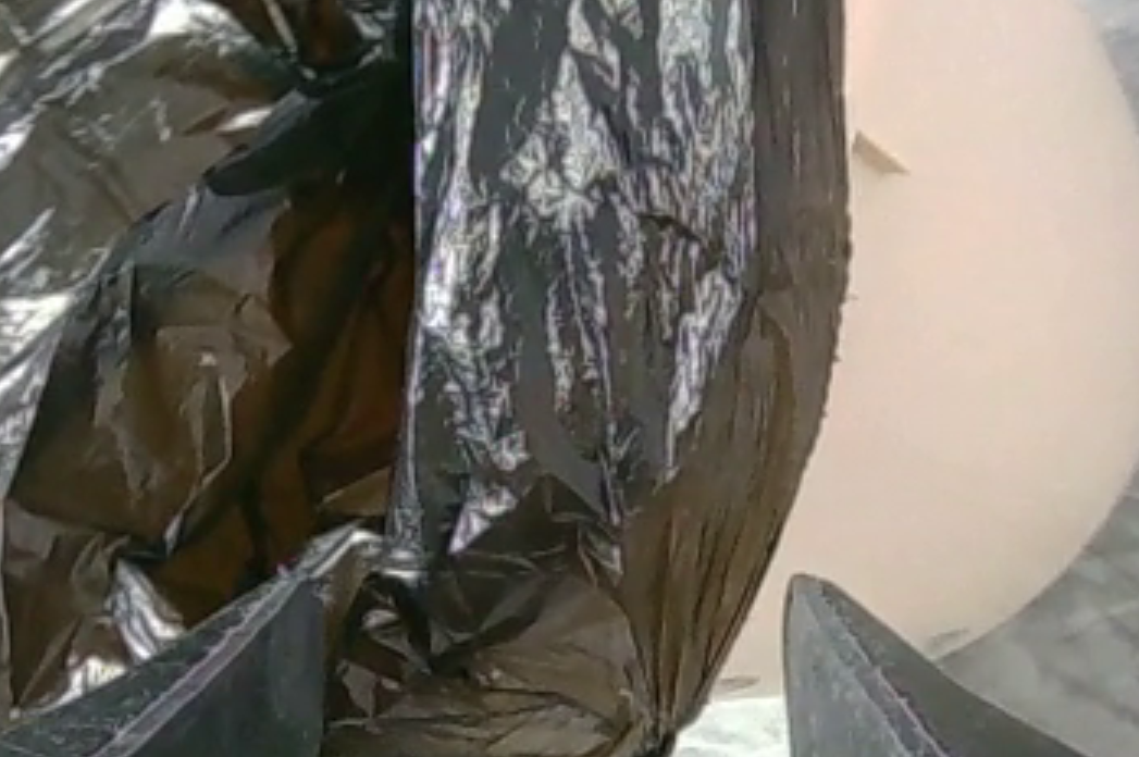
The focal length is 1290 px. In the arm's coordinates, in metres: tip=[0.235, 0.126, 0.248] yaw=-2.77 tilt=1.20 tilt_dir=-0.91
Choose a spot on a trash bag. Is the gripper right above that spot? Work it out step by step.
Trash bag: pixel (334, 148)
Where the gripper would land: (549, 609)
Offset right in the picture ~ -0.049 m
Offset up in the picture ~ 0.075 m
Picture right, in the arm's axes = (cos(yaw), sin(yaw)) = (cos(-2.77), sin(-2.77)) = (-0.932, -0.363)
Picture up, in the arm's axes = (-sin(yaw), cos(yaw)) = (0.363, -0.932)
Move = offset right * picture right + offset up * picture up = -0.049 * (-0.932, -0.363) + 0.075 * (0.363, -0.932) = (0.073, -0.052) m
New position = tip + move = (0.235, 0.126) + (0.073, -0.052) = (0.308, 0.074) m
Distance to move = sqrt(0.073**2 + (-0.052)**2) = 0.090 m
Lined up (within 0.02 m)? 0.090 >= 0.02, so no
